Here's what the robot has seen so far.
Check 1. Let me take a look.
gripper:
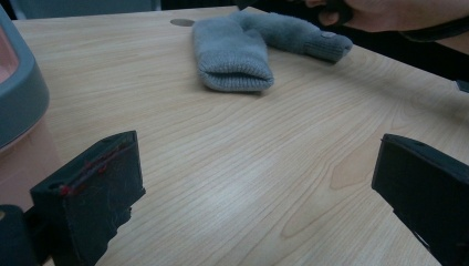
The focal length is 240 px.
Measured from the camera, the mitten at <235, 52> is 10.6 in away.
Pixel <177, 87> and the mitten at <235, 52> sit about 3.0 in from each other.
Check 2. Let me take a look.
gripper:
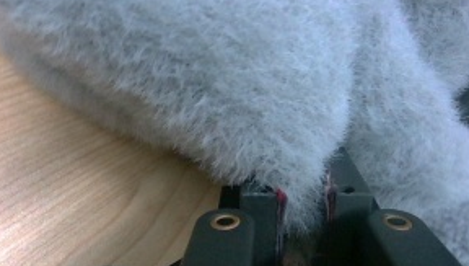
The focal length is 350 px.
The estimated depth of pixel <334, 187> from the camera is 3.1 in.
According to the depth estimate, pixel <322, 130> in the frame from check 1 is 9.3 in from the camera.
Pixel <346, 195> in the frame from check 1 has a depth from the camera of 6.9 in.
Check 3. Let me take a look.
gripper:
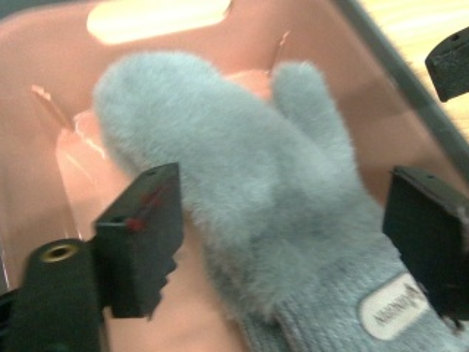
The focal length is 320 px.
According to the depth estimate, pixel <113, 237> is 2.6 in from the camera.
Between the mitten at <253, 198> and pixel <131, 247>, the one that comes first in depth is pixel <131, 247>.
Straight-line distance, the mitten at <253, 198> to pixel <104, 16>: 5.4 in.
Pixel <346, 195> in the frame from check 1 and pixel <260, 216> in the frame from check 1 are 2.7 in apart.
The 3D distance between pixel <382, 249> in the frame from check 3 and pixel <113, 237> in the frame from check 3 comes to 4.2 in.
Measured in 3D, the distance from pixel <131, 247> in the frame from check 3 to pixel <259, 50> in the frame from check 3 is 8.1 in.
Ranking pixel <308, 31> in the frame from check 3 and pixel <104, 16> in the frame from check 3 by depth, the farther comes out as pixel <308, 31> in the frame from check 3.
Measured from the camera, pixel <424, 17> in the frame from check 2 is 3.7 in away.
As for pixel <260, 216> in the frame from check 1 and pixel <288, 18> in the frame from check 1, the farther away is pixel <288, 18> in the frame from check 1.
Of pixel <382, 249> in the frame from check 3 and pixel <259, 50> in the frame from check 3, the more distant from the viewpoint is pixel <259, 50> in the frame from check 3.
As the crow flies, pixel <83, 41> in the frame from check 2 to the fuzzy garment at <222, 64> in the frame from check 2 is 1.3 in.
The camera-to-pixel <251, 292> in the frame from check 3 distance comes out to 4.7 in.
